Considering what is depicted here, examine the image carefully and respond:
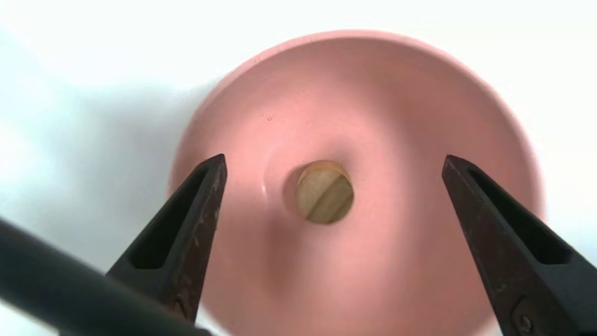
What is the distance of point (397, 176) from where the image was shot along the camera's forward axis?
0.626ft

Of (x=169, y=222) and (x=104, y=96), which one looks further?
(x=104, y=96)

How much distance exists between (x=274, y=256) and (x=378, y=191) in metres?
0.07

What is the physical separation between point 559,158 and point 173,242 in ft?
0.69

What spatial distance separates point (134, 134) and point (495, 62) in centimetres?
22.0

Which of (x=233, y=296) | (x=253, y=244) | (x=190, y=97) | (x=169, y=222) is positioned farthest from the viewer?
(x=190, y=97)

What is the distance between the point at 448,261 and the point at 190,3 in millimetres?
201

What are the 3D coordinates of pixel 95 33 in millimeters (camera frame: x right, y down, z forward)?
(-124, -82, 212)

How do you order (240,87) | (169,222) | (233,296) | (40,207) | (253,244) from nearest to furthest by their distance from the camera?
(169,222) < (240,87) < (233,296) < (253,244) < (40,207)

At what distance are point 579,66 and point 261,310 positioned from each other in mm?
212

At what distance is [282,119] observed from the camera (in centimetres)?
18.5

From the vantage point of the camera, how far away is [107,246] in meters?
0.24

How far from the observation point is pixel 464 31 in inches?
7.25

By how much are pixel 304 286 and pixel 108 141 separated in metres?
0.16

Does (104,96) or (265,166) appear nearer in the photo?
(265,166)

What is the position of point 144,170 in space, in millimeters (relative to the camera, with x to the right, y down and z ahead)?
(-101, 1, 226)

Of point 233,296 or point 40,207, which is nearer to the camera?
point 233,296

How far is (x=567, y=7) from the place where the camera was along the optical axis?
17.5 cm

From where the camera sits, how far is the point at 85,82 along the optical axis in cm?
22.0

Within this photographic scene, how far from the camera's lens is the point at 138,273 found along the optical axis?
76 millimetres

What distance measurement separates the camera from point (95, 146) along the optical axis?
0.747 ft

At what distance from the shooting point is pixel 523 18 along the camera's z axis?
0.18 m

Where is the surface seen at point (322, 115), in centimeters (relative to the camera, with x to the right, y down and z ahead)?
(1.3, -2.9, 18.8)
